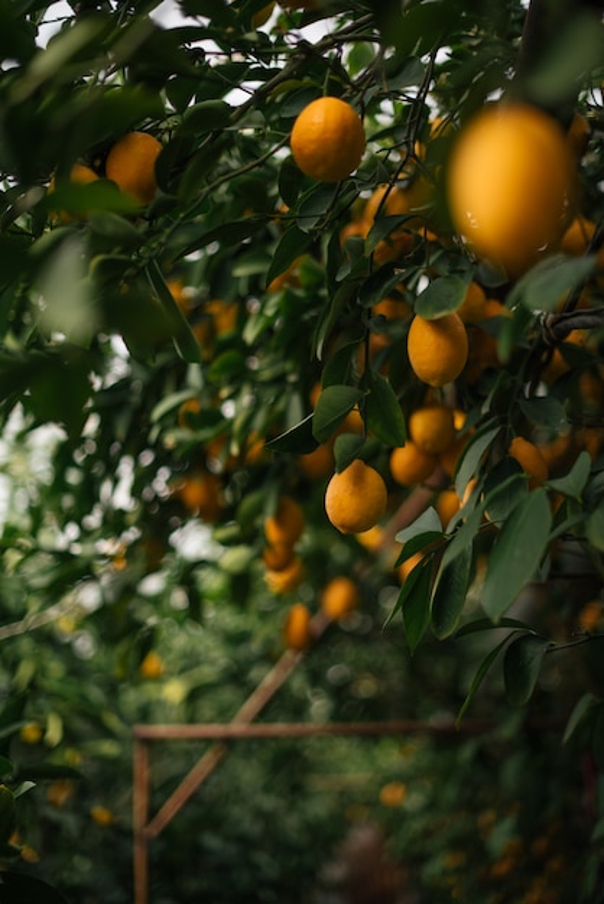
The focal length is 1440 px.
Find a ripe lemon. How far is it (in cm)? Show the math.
Location: (510, 184)
Opposite edges: (509, 275), (513, 104)
Size in pixels = sqrt((513 - 509)**2 + (275 - 104)**2) = 171 px
True size ~ 9.2 cm
Depth = focal length * true size / size in pixels = 1440 * 9.2 / 171 = 77.5 cm
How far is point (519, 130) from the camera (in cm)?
77.9
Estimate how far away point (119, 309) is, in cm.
66.0
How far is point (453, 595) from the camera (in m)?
0.999
